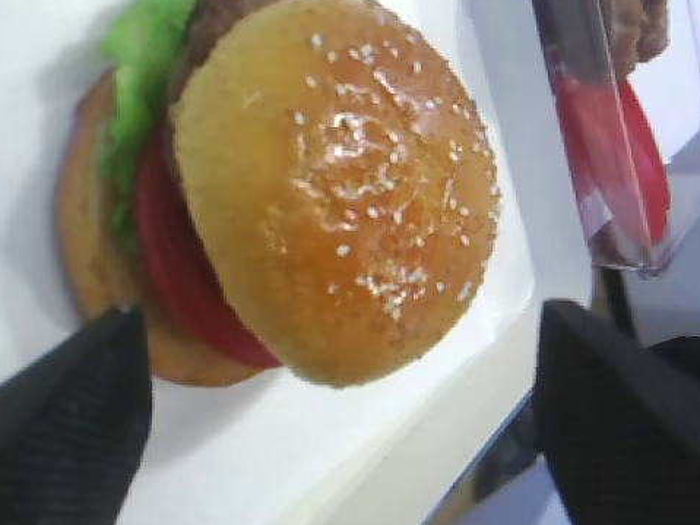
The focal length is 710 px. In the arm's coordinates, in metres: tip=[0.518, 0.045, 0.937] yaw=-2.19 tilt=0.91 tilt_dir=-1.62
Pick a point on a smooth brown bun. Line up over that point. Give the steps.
Smooth brown bun: pixel (336, 160)
Spot straight below the gripper: (88, 346)
Offset right in the image: about 0.010 m
Offset up in the image: about 0.040 m
Image right, in the arm's axes = (cos(yaw), sin(yaw)) = (cos(-2.19), sin(-2.19)) = (-0.580, -0.814)
Image up, in the arm's axes = (-sin(yaw), cos(yaw)) = (0.814, -0.580)
Move = offset right * image right + offset up * image up = 0.010 * (-0.580, -0.814) + 0.040 * (0.814, -0.580) = (0.027, -0.031) m
Target = tip + move = (0.518, 0.045) + (0.027, -0.031) = (0.545, 0.014) m
Length of the move = sqrt(0.027^2 + (-0.031)^2) = 0.041 m
Lined up to begin with (within 0.02 m)? 0.041 >= 0.02, so no
